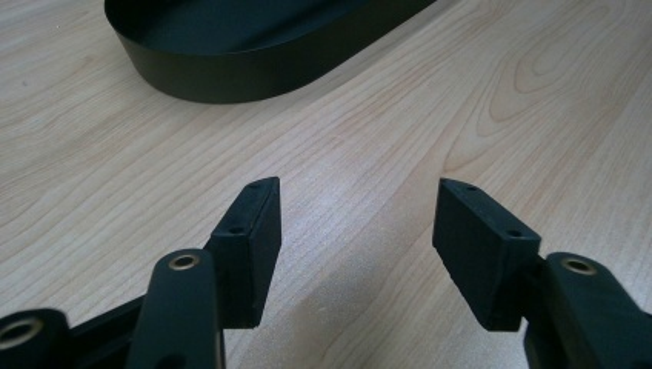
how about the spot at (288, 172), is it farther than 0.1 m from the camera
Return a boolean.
true

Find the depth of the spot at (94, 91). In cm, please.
19.7 cm

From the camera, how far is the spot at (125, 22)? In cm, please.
20.4 cm

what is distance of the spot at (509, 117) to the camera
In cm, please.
17.3 cm

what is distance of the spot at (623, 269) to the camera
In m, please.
0.126 m

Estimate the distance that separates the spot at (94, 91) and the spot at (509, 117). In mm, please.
236 mm

